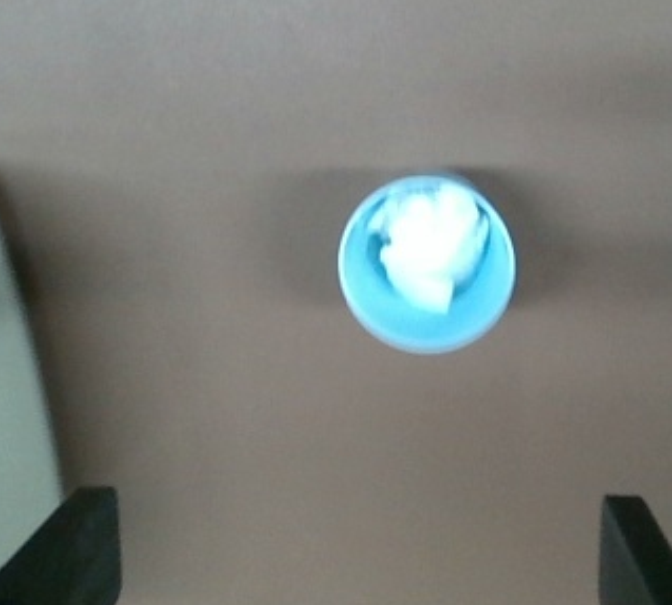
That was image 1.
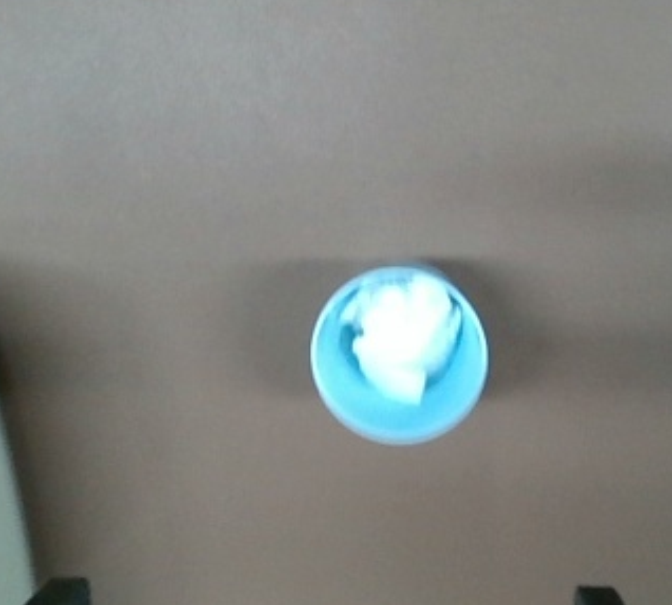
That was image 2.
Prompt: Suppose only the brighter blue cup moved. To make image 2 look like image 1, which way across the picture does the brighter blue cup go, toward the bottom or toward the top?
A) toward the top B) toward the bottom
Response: A

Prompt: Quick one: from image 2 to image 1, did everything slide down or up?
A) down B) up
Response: B

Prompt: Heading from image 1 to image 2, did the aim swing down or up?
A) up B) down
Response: A

